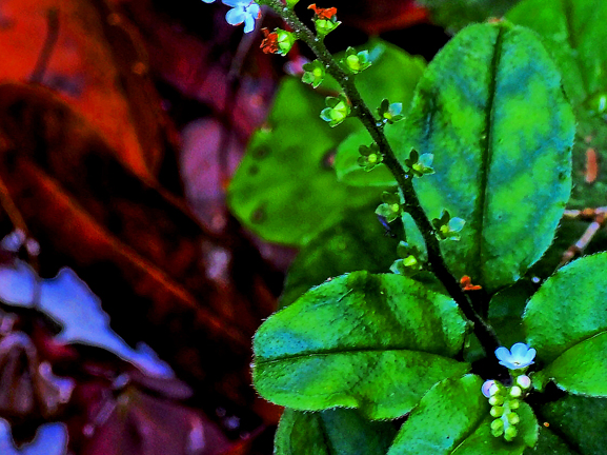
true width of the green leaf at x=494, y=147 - 2.4 cm
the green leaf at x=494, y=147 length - 3.9 cm
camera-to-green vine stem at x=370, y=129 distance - 18.7 cm
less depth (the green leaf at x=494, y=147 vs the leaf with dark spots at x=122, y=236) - the green leaf
